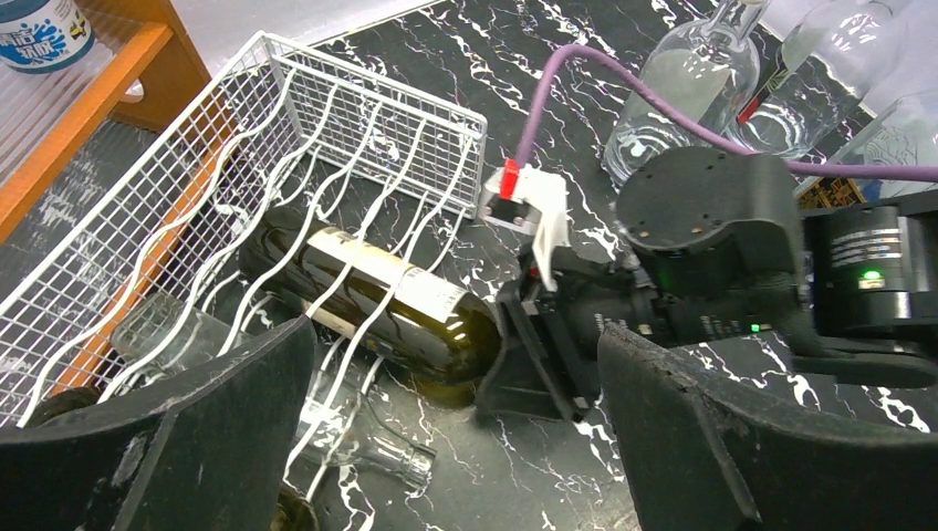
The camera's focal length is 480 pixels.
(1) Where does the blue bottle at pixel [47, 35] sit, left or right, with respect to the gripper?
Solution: Left, judging by the image.
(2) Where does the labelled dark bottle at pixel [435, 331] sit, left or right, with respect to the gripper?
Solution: Left, judging by the image.
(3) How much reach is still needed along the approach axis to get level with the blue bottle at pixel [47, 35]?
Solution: The blue bottle at pixel [47, 35] is 25.2 centimeters ahead.
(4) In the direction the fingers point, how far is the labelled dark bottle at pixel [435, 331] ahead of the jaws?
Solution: I'd say 10.2 centimeters.
